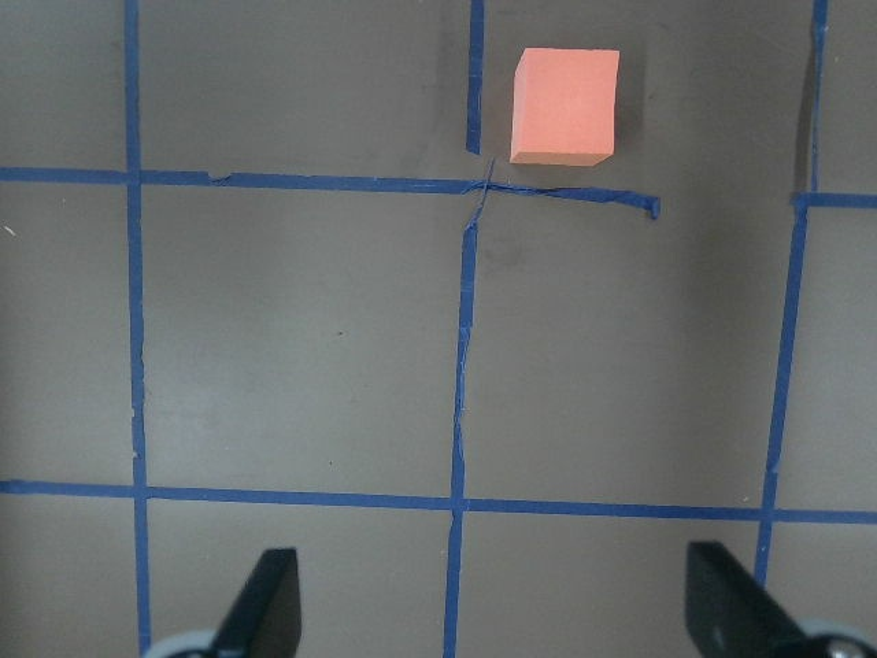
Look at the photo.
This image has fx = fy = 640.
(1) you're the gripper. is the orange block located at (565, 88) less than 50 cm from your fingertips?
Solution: yes
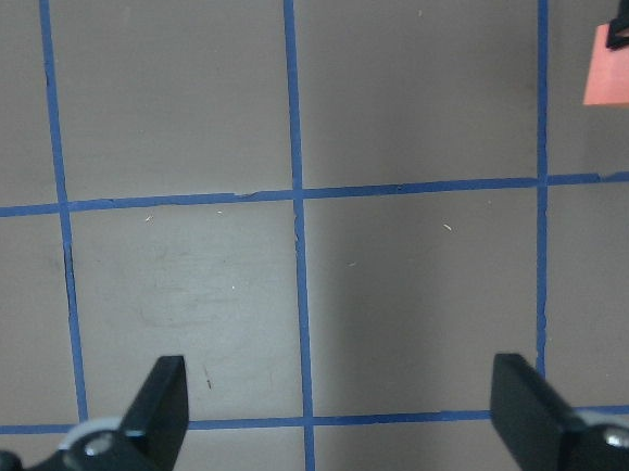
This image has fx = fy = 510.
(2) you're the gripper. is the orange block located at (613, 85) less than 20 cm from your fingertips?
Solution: no
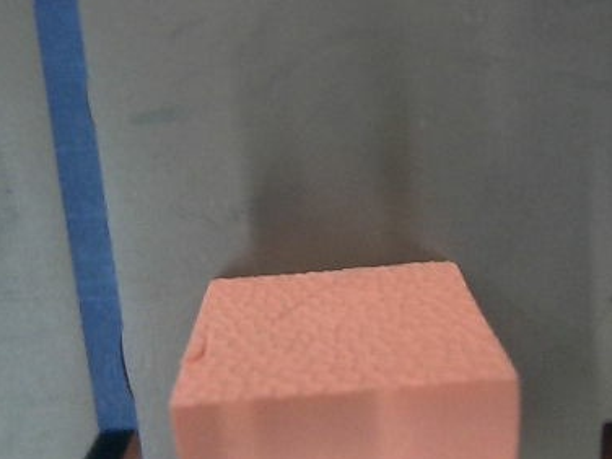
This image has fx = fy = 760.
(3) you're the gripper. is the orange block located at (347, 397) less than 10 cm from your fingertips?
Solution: yes
